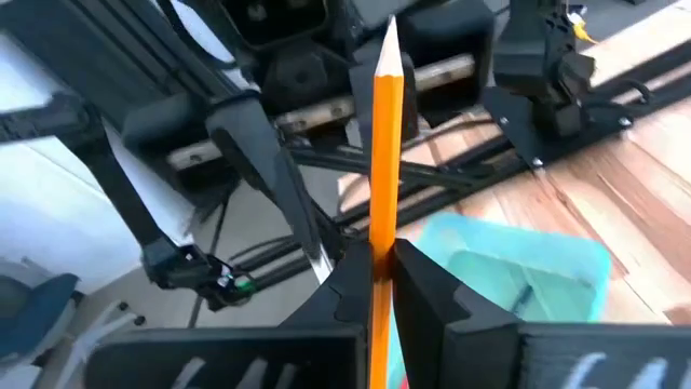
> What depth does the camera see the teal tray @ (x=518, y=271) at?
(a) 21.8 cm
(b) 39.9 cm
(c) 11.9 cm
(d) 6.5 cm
b
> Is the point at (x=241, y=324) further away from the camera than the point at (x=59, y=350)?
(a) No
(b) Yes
a
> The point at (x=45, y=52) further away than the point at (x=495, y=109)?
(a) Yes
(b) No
a
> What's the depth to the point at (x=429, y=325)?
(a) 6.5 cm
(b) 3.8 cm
a
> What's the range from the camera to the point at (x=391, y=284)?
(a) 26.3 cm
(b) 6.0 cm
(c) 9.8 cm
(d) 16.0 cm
c
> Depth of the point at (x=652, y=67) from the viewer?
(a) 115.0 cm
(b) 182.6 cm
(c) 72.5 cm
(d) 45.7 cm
d
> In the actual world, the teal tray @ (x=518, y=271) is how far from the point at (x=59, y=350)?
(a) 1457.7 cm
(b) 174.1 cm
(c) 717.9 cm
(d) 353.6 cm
d
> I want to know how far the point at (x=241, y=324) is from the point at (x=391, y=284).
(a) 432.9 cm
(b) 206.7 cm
b
